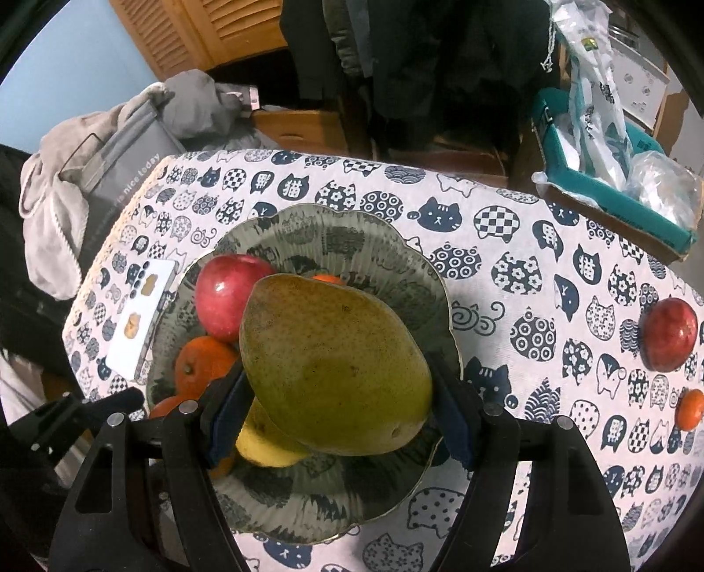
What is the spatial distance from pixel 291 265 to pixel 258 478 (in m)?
0.19

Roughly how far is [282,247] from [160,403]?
17.9cm

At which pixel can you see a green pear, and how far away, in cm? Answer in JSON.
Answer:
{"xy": [335, 365], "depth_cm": 8.0}

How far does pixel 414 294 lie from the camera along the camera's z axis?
201 millimetres

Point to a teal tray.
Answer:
(616, 194)

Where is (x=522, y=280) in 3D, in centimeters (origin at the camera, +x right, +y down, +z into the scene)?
(13.3, -0.3, 16.6)

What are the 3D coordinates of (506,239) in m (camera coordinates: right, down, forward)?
(0.132, -0.036, 0.185)

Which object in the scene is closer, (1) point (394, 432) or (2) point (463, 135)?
(1) point (394, 432)

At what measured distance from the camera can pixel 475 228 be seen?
0.20 m

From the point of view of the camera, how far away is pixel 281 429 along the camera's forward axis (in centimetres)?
8.8

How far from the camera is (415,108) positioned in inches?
14.62

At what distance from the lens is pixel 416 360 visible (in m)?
0.09

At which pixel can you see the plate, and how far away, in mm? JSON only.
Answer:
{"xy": [396, 273], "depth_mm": 213}

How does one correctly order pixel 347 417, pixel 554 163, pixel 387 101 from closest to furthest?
pixel 347 417, pixel 554 163, pixel 387 101

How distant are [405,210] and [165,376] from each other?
262 mm

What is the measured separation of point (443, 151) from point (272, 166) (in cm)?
48.3

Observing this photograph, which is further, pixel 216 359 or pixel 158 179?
pixel 158 179

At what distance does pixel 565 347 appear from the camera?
0.474 feet

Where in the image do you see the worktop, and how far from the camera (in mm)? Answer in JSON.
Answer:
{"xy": [506, 220], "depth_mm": 188}

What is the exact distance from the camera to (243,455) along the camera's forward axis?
13.7 cm

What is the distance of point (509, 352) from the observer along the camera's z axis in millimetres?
149
